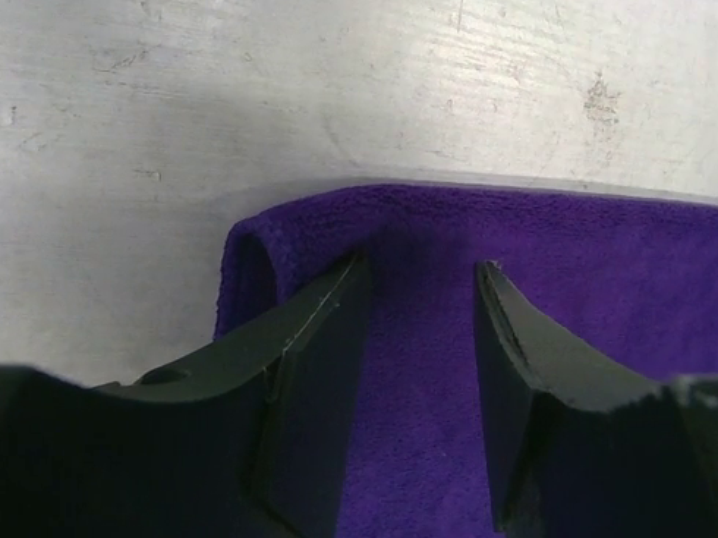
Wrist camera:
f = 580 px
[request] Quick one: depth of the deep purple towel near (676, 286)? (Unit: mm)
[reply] 237 mm from the camera.
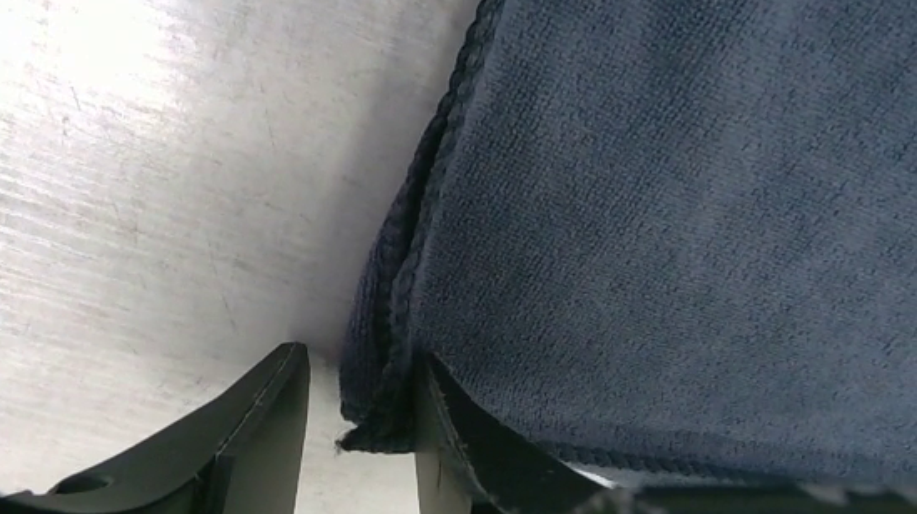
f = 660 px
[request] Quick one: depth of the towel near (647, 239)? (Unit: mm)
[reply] 135 mm from the camera.
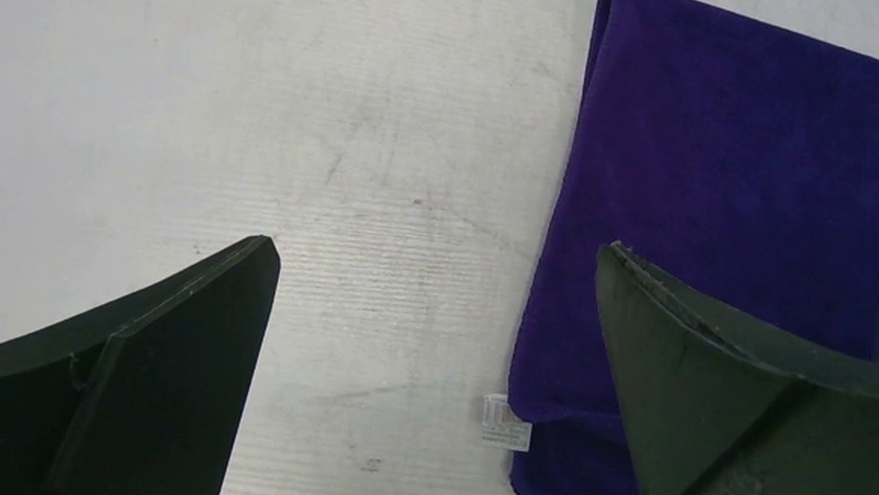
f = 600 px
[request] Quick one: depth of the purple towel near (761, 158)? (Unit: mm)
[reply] 341 mm from the camera.
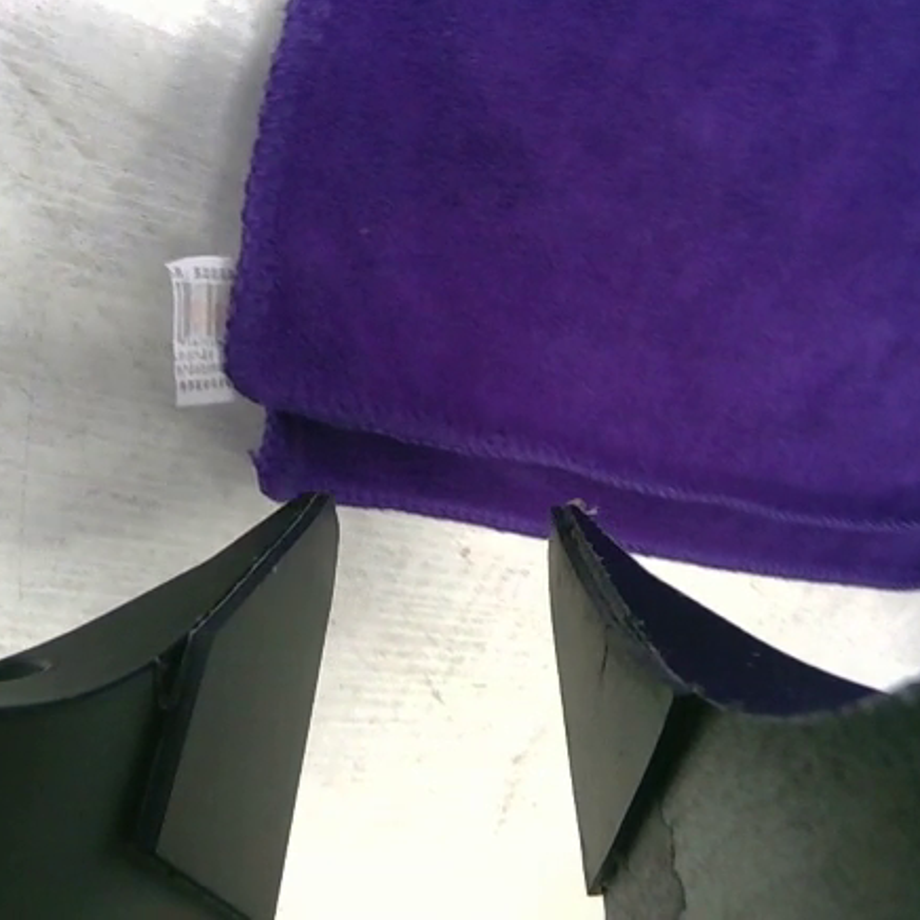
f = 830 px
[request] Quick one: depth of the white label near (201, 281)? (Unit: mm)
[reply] 147 mm from the camera.
